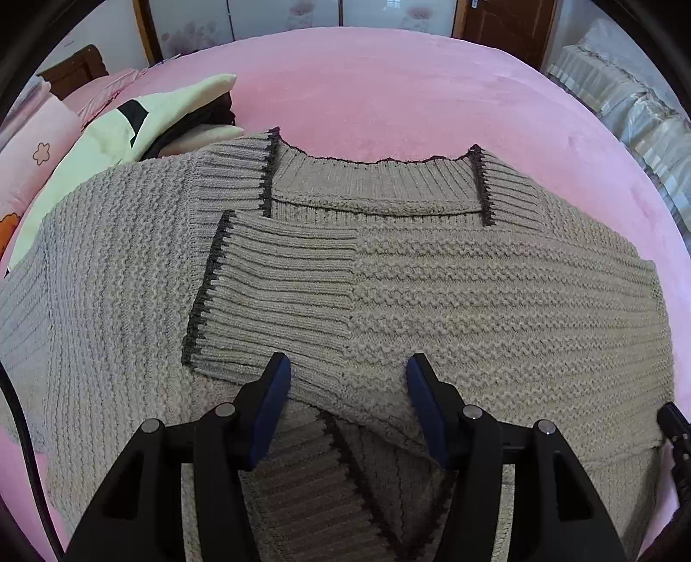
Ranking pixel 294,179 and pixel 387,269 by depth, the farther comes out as pixel 294,179.
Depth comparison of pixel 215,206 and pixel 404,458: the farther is pixel 215,206.
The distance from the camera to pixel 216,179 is 0.133 meters.
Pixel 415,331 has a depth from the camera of 0.120 meters.
